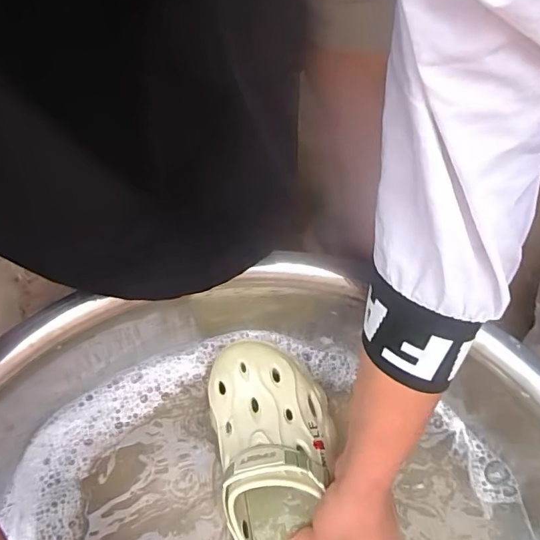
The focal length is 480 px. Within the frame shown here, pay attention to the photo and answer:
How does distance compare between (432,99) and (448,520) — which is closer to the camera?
(432,99)

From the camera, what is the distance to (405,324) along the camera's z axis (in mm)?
294

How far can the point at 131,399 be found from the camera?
461 millimetres

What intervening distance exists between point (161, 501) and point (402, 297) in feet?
1.019

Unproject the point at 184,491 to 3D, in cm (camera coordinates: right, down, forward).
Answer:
(-8.3, 21.4, 44.4)

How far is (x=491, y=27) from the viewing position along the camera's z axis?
0.191m

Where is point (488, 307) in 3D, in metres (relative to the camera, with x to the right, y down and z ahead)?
(0.124, 0.022, 0.274)

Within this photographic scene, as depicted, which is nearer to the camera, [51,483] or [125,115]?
[125,115]

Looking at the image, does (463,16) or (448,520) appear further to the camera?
(448,520)

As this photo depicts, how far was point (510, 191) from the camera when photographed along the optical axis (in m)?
0.244

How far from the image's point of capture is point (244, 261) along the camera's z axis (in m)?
0.367

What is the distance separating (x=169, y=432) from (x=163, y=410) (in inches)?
0.86

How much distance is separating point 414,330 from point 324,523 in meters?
0.180

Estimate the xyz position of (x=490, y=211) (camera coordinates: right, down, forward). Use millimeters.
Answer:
(108, -28, 240)

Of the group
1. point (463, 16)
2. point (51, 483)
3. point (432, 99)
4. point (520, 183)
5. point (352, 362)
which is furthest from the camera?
point (352, 362)

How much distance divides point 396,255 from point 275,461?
8.00 inches

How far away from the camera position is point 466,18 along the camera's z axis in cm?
19.1

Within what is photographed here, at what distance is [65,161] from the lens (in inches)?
12.82

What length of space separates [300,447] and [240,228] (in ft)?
0.640

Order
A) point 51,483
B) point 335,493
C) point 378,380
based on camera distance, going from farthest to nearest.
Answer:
point 51,483 → point 335,493 → point 378,380

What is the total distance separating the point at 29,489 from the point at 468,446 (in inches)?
16.08

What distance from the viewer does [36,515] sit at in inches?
15.79

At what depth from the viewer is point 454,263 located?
9.94 inches
